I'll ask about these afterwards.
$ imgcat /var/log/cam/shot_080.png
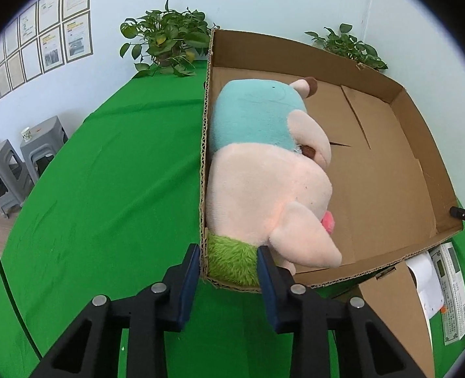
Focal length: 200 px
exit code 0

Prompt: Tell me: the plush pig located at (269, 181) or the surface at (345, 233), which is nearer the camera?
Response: plush pig located at (269, 181)

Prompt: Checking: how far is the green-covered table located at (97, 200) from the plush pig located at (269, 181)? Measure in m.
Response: 0.24

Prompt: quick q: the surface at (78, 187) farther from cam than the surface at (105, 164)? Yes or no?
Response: No.

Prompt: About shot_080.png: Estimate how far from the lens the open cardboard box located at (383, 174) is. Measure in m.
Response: 0.26

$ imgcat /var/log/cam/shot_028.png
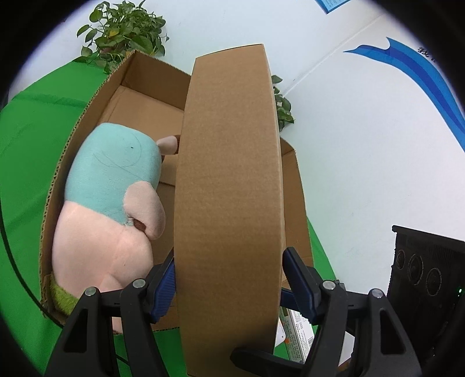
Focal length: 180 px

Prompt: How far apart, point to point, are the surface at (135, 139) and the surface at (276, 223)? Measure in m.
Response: 0.13

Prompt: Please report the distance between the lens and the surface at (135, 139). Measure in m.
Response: 0.13

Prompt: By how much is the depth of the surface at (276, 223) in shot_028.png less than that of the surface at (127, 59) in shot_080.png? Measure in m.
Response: 0.86

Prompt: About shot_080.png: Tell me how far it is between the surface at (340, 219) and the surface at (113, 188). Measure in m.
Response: 0.31

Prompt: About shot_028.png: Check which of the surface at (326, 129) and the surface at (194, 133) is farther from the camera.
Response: surface at (326, 129)

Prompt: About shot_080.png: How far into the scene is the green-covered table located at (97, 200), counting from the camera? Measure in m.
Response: 0.23

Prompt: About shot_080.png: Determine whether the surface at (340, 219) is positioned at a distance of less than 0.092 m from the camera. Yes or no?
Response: No.

